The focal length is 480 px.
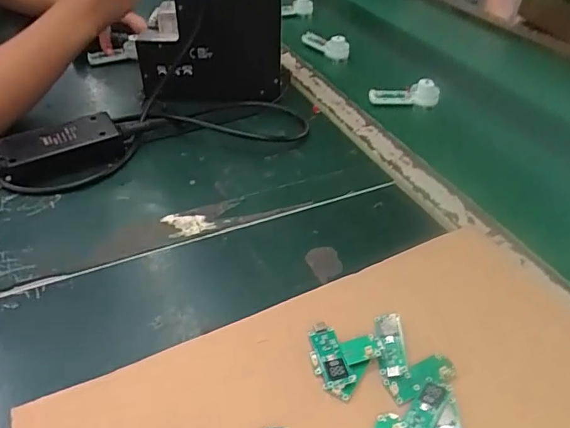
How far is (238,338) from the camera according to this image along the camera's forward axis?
353mm

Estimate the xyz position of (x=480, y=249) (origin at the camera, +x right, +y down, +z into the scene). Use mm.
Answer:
(174, 32, 429)

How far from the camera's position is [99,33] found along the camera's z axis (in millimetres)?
617

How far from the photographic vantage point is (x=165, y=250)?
42.6 centimetres

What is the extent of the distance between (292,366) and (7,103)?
46.6 cm

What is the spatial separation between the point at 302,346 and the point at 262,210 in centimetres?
16.4

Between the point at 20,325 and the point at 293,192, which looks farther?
the point at 293,192

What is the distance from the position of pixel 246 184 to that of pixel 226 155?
4.7 cm

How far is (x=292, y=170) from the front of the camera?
52.0 cm

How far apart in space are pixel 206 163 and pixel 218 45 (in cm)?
15.4

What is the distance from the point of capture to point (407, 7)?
1240mm

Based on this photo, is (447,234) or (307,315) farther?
(447,234)

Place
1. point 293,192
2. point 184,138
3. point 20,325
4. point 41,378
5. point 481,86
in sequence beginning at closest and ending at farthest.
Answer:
point 41,378
point 20,325
point 293,192
point 184,138
point 481,86

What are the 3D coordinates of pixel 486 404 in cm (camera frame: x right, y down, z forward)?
(13.3, 12.6, 31.9)

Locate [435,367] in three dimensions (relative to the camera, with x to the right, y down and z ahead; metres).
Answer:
(0.103, 0.106, 0.332)

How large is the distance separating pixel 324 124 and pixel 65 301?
35.6 cm

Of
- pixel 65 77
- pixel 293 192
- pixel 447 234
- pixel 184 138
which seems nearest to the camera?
pixel 447 234

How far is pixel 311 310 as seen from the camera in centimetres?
36.8

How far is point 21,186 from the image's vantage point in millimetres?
476

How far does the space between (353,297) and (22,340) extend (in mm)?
251

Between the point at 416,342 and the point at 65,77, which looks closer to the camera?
the point at 416,342

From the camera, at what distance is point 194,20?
1.723 ft

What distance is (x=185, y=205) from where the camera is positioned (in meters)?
0.470
